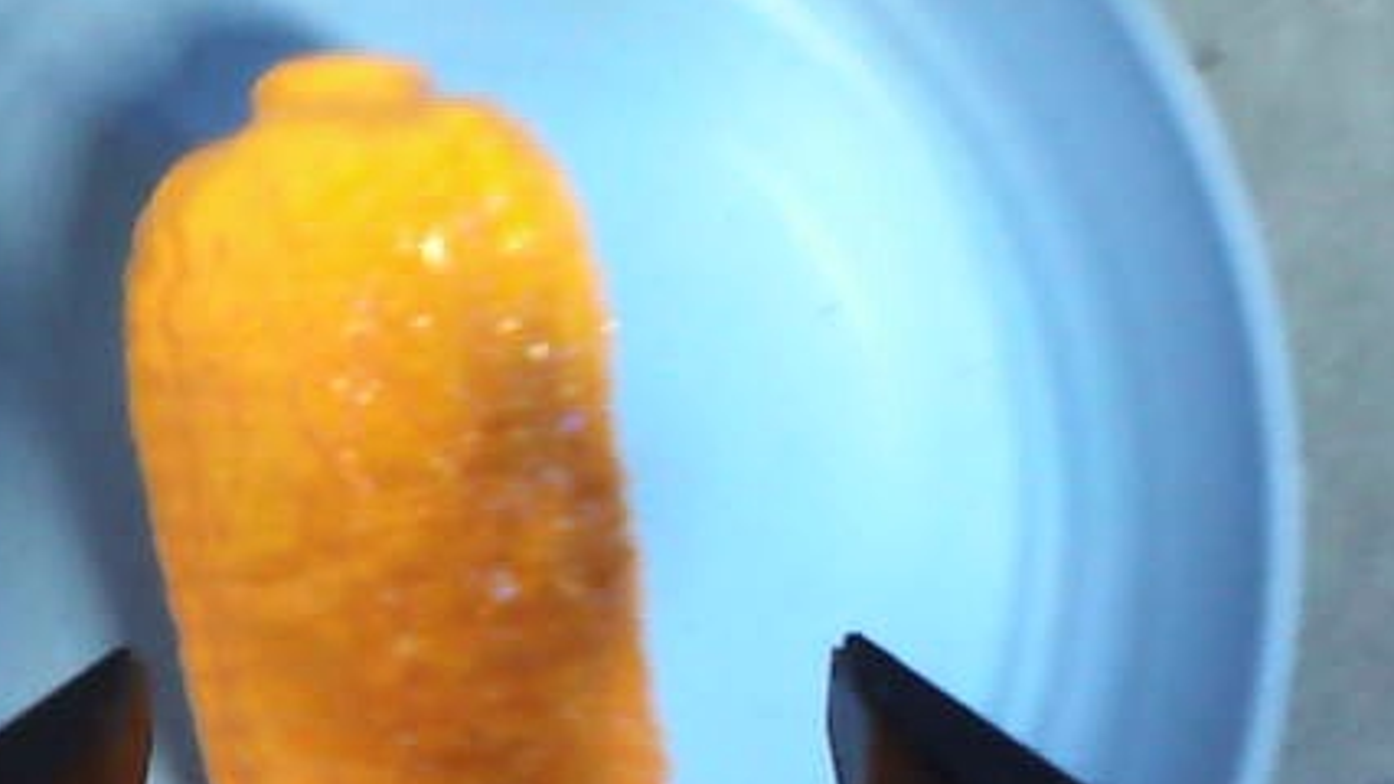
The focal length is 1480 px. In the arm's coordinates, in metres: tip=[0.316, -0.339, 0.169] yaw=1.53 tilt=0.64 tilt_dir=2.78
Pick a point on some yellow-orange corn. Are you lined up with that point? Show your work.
Yellow-orange corn: pixel (406, 592)
Where the gripper would land if lowered vertically: (438, 687)
Gap right in the picture ≈ -0.003 m
Gap up in the picture ≈ 0.009 m
Picture right, in the arm's axes = (cos(yaw), sin(yaw)) = (cos(1.53), sin(1.53)) = (0.041, 0.999)
Picture up, in the arm's axes = (-sin(yaw), cos(yaw)) = (-0.999, 0.041)
Move = gap right × picture right + gap up × picture up = -0.003 × (0.041, 0.999) + 0.009 × (-0.999, 0.041) = (-0.009, -0.003) m
Goal = tip + move = (0.316, -0.339) + (-0.009, -0.003) = (0.307, -0.342) m
Length of the move = √((-0.009)² + (-0.003)²) = 0.009 m
Lined up (within 0.02 m)? 0.009 < 0.02, so yes
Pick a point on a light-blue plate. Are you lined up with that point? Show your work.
Light-blue plate: pixel (961, 357)
Where the gripper would land if lowered vertically: (438, 687)
Gap right in the picture ≈ 0.115 m
Gap up in the picture ≈ 0.059 m
Picture right, in the arm's axes = (cos(yaw), sin(yaw)) = (cos(1.53), sin(1.53)) = (0.041, 0.999)
Picture up, in the arm's axes = (-sin(yaw), cos(yaw)) = (-0.999, 0.041)
Move = gap right × picture right + gap up × picture up = 0.115 × (0.041, 0.999) + 0.059 × (-0.999, 0.041) = (-0.054, 0.117) m
Goal = tip + move = (0.316, -0.339) + (-0.054, 0.117) = (0.262, -0.222) m
Length of the move = √((-0.054)² + 0.117²) = 0.129 m
Lined up (within 0.02 m)? 0.129 ≥ 0.02, so no
